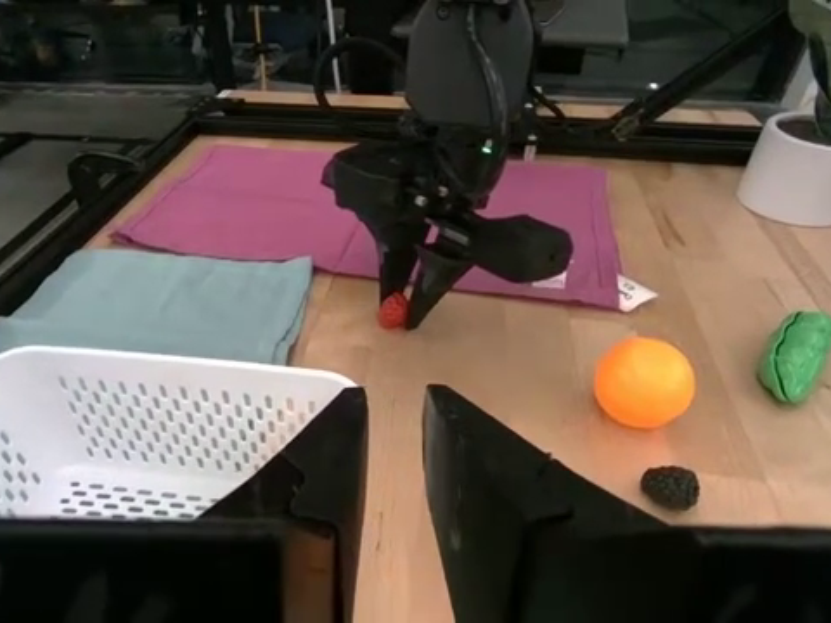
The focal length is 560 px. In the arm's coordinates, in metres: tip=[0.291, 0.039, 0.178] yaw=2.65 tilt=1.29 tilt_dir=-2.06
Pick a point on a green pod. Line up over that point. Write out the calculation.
Green pod: pixel (795, 352)
Going straight down, the gripper lands: below the picture
Offset right in the picture ~ 0.276 m
Offset up in the picture ~ 0.197 m
Picture right, in the arm's axes = (cos(yaw), sin(yaw)) = (cos(2.65), sin(2.65)) = (-0.882, 0.472)
Picture up, in the arm's axes = (-sin(yaw), cos(yaw)) = (-0.472, -0.882)
Move = offset right * picture right + offset up * picture up = 0.276 * (-0.882, 0.472) + 0.197 * (-0.472, -0.882) = (-0.336, -0.043) m
New position = tip + move = (0.291, 0.039) + (-0.336, -0.043) = (-0.045, -0.004) m
Length of the move = sqrt((-0.336)**2 + (-0.043)**2) = 0.339 m
Already lined up (within 0.02 m)? 0.339 >= 0.02, so no
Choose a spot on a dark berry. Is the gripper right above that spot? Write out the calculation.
Dark berry: pixel (670, 485)
Going straight down, the gripper lands: below the picture
Offset right in the picture ~ 0.158 m
Offset up in the picture ~ 0.107 m
Picture right, in the arm's axes = (cos(yaw), sin(yaw)) = (cos(2.65), sin(2.65)) = (-0.882, 0.472)
Picture up, in the arm's axes = (-sin(yaw), cos(yaw)) = (-0.472, -0.882)
Move = offset right * picture right + offset up * picture up = 0.158 * (-0.882, 0.472) + 0.107 * (-0.472, -0.882) = (-0.190, -0.020) m
New position = tip + move = (0.291, 0.039) + (-0.190, -0.020) = (0.101, 0.019) m
Length of the move = sqrt((-0.190)**2 + (-0.020)**2) = 0.191 m
Lined up (within 0.02 m)? 0.191 >= 0.02, so no
